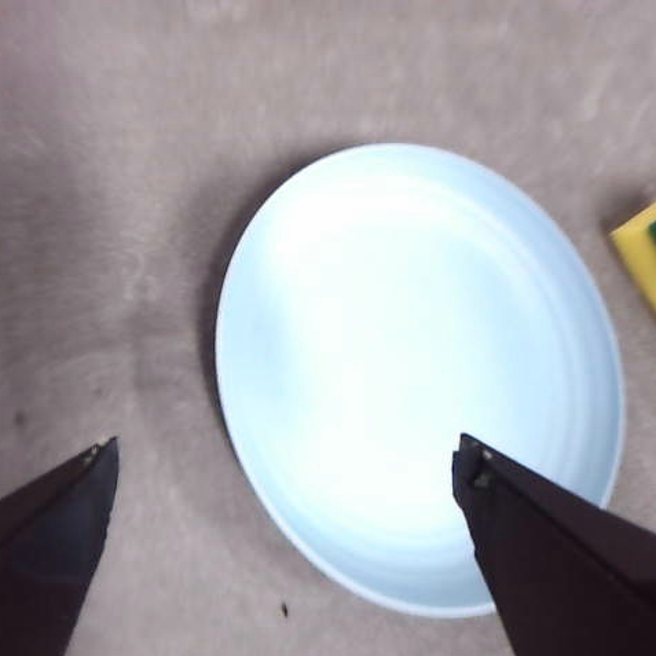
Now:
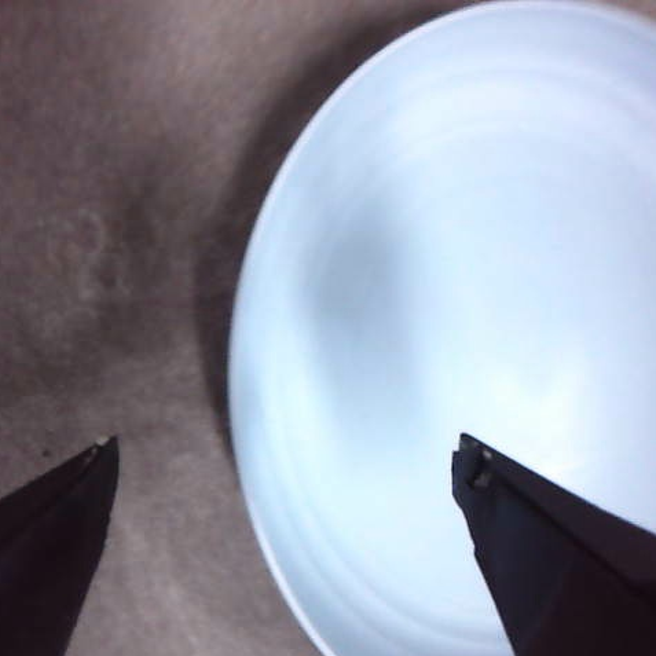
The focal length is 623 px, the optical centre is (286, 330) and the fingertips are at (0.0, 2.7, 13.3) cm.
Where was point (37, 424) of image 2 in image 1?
[95, 371]
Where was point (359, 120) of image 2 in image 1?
[287, 215]
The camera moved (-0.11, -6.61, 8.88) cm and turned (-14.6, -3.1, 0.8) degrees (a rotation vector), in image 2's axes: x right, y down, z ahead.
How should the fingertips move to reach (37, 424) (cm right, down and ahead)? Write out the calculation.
Match in image 1: (95, 371)
Lens distortion: small
With the camera's turn undone = (95, 371) rotated by (14.6, 3.1, -0.8) degrees = (128, 214)
Disparity in y = 214 − 424 = -210 px
Pixels from centre = 214 − 330 = -116 px
Depth = (focal length × move down − pixels from centre × move ahead) ÷ disparity = (623 × (-6.61) − (-116) × 8.88) ÷ (-210) = (-4118.03 − (-1030.08)) ÷ (-210) = -3087.95 ÷ (-210) = 14.7 cm
Right of the camera = (x − centre x) × depth ÷ focal length = (37 − 286) × 14.7 ÷ 623 = -5.9 cm
Down from the camera = (y − centre y) × depth ÷ focal length = (424 − 330) × 14.7 ÷ 623 = 2.2 cm
Offset = (right, down, depth) − fingertips = (-5.9, 2.2, 14.7) − (0.0, 2.7, 13.3) = (-5.9, -0.5, 1.4) cm
Between the fingers? no
